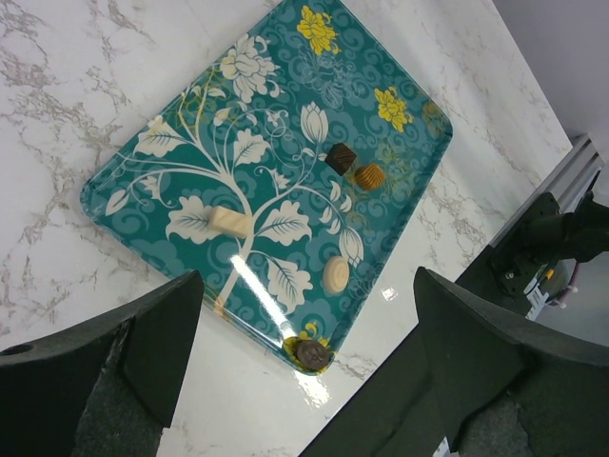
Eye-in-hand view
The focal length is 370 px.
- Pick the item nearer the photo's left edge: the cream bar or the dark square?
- The cream bar
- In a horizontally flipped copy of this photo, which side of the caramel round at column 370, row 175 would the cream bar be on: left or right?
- Right
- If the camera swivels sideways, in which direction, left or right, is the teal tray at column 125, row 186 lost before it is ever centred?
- Right
